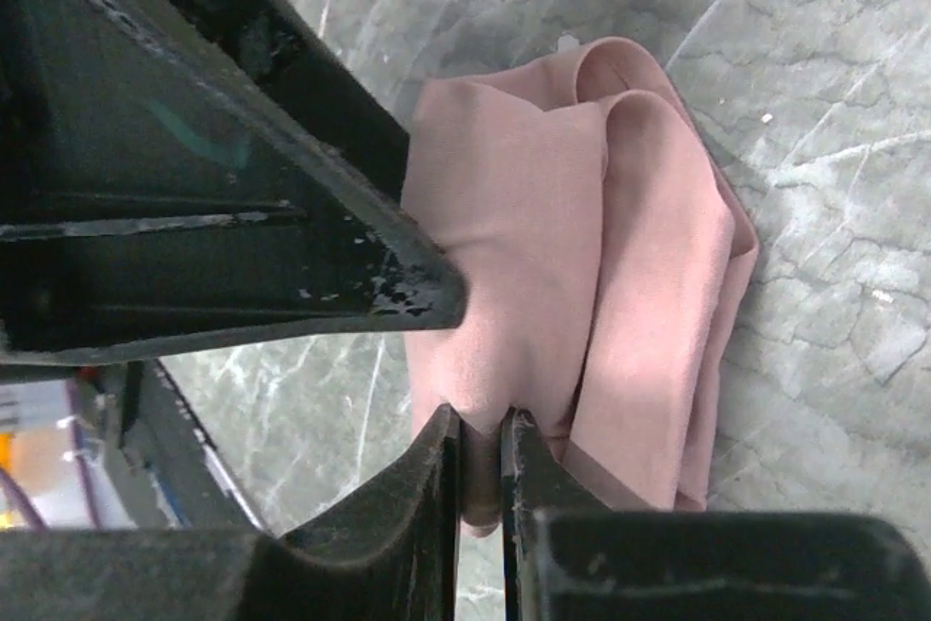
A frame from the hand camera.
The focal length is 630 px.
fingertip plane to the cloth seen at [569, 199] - 1.0 inches
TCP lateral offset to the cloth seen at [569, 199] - Right by 0.7 inches
